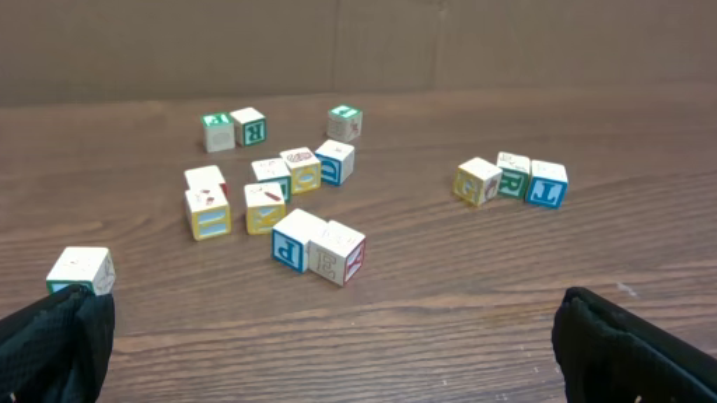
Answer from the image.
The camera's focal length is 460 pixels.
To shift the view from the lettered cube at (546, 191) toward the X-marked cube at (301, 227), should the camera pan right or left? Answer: left
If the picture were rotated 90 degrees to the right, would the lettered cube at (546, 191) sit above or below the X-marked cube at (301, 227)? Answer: below
